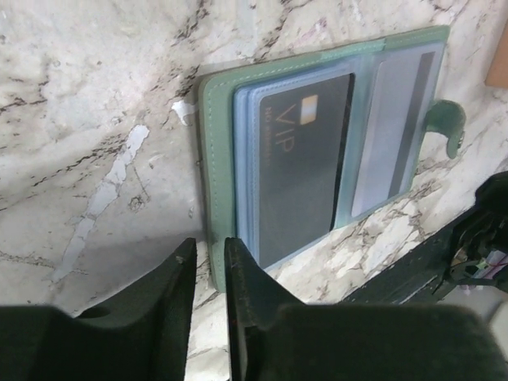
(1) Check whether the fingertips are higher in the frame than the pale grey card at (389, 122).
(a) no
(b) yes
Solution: a
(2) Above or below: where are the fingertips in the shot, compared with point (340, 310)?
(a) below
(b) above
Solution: b
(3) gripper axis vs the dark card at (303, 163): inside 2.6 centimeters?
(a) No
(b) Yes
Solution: a
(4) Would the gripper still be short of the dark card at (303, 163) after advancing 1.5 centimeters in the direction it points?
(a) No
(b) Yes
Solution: b
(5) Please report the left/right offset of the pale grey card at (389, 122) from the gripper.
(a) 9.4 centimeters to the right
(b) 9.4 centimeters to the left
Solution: a
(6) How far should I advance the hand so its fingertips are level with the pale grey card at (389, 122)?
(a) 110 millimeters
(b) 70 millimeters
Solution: b
